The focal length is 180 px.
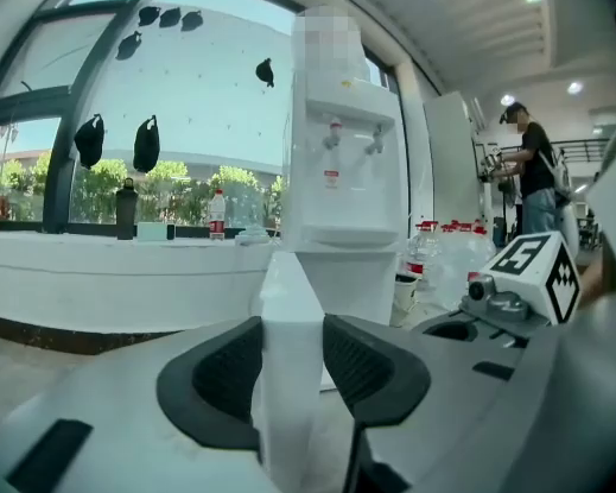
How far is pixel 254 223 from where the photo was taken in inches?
37.36

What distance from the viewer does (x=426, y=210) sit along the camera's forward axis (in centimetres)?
160.9

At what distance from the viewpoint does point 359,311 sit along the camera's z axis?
0.448 m

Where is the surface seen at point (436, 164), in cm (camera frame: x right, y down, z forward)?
(128.5, -77.7, 148.9)

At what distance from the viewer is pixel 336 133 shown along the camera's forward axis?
34.0 centimetres

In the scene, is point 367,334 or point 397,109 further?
point 397,109

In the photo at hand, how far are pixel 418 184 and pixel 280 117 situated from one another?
149.4 cm

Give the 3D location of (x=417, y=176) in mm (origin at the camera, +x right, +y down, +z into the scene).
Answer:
(1147, -702, 1652)

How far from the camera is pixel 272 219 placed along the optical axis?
3.306 ft

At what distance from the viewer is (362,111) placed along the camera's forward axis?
1.185 feet

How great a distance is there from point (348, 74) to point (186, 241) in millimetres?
763

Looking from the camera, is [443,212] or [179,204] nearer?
[179,204]

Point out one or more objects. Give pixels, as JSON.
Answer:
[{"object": "dark shirt", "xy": [533, 174]}]

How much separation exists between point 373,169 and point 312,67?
360 mm

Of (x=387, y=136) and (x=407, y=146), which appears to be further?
(x=407, y=146)

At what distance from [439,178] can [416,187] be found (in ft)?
0.836

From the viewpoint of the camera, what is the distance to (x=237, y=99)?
78.2 centimetres

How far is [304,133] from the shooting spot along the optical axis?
1.137 ft
